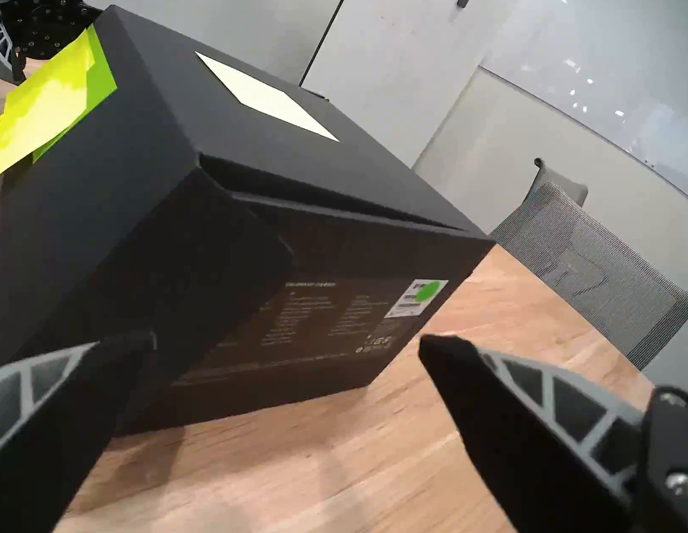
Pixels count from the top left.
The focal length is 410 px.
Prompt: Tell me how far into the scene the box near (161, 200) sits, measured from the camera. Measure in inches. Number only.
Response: 4.7

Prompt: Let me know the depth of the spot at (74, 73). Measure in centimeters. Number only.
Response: 19.8

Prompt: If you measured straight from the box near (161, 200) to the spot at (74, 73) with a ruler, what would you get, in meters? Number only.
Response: 0.152

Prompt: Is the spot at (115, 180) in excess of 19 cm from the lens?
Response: Nope

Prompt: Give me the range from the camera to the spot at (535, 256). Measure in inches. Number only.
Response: 39.8

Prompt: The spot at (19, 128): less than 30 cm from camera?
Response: Yep

